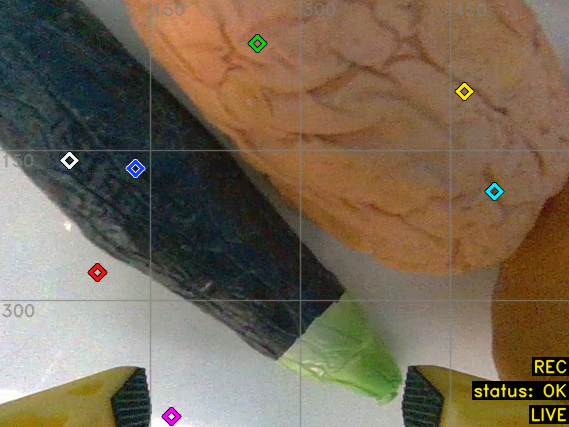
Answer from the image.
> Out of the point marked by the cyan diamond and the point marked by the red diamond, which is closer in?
the point marked by the cyan diamond
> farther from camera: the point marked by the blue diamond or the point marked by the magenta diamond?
the point marked by the magenta diamond
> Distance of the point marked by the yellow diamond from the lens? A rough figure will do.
0.06 metres
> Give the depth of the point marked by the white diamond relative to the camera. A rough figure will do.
0.08 metres
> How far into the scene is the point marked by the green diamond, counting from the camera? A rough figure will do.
0.06 metres
